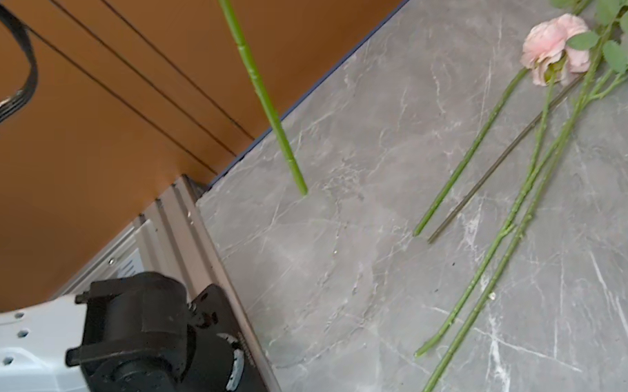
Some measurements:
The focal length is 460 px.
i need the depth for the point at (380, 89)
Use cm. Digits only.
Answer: 60.2
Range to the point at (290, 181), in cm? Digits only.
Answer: 61.1
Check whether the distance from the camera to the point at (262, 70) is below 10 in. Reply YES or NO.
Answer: NO.
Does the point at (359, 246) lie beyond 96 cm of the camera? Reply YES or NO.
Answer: NO.
